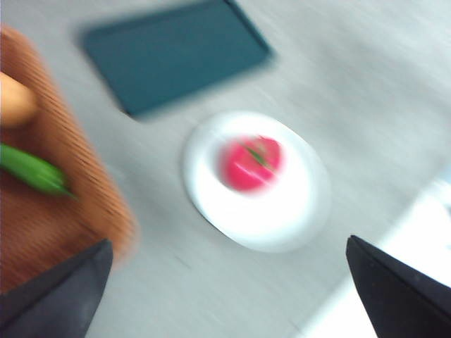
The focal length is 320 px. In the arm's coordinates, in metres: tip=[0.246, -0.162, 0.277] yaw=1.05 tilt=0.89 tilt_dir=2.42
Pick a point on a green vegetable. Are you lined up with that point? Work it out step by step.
Green vegetable: at (32, 171)
Spot straight below the gripper: (174, 311)
Gap right in the image ≈ -0.153 m
Gap up in the image ≈ 0.118 m
Image right, in the arm's axes = (cos(yaw), sin(yaw)) = (cos(1.05), sin(1.05)) = (0.498, 0.867)
Image up, in the arm's axes = (-sin(yaw), cos(yaw)) = (-0.867, 0.498)
Move = gap right × image right + gap up × image up = -0.153 × (0.498, 0.867) + 0.118 × (-0.867, 0.498) = (-0.178, -0.074) m
Target = tip + move = (0.246, -0.162) + (-0.178, -0.074) = (0.068, -0.236) m
Distance to move = √((-0.178)² + (-0.074)²) = 0.193 m
Lined up (within 0.02 m)? 0.193 ≥ 0.02, so no
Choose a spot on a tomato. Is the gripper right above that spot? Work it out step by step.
Tomato: at (251, 164)
Spot straight below the gripper: (174, 311)
Gap right in the image ≈ 0.073 m
Gap up in the image ≈ 0.157 m
Image right, in the arm's axes = (cos(yaw), sin(yaw)) = (cos(1.05), sin(1.05)) = (0.498, 0.867)
Image up, in the arm's axes = (-sin(yaw), cos(yaw)) = (-0.867, 0.498)
Move = gap right × image right + gap up × image up = 0.073 × (0.498, 0.867) + 0.157 × (-0.867, 0.498) = (-0.100, 0.141) m
Target = tip + move = (0.246, -0.162) + (-0.100, 0.141) = (0.146, -0.021) m
Distance to move = √((-0.100)² + 0.141²) = 0.173 m
Lined up (within 0.02 m)? 0.173 ≥ 0.02, so no
